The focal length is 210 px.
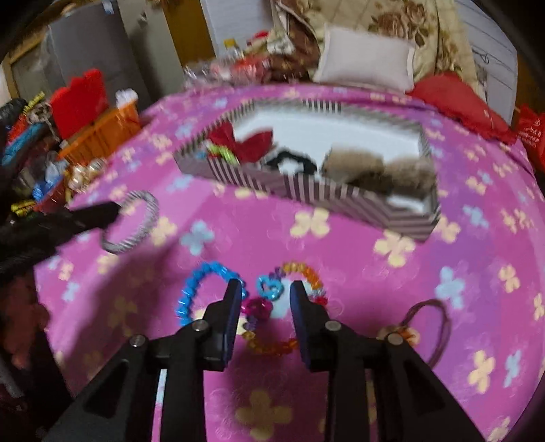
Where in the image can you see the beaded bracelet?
(303, 272)

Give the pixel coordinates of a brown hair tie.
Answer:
[433, 320]

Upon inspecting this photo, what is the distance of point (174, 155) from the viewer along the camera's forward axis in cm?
26.5

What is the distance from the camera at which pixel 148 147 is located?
1.349 ft

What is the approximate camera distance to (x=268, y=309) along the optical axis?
0.15 m

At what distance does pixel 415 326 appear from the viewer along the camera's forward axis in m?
0.11

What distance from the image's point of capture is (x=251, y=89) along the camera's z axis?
1.908 feet

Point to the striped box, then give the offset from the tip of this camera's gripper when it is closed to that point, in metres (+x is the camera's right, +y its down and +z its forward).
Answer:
(341, 201), offset (0.069, -0.065, 0.046)

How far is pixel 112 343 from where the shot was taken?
14.5 cm

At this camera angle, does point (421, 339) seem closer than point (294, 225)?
Yes

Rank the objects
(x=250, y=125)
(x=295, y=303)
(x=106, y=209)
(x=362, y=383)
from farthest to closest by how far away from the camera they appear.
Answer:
(x=250, y=125) → (x=106, y=209) → (x=295, y=303) → (x=362, y=383)

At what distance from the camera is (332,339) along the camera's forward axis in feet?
0.23

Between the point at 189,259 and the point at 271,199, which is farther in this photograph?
the point at 271,199

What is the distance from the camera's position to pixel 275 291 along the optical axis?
0.16 metres

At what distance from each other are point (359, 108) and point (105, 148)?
2.237 feet

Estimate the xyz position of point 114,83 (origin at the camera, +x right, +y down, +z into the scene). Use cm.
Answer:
(-97.2, -97.9, 82.5)

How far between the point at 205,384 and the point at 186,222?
170 millimetres

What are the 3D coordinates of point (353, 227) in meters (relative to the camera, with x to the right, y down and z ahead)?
(0.085, -0.005, 0.182)

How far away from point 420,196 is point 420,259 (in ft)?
0.26

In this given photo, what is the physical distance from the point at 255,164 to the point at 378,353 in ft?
0.84
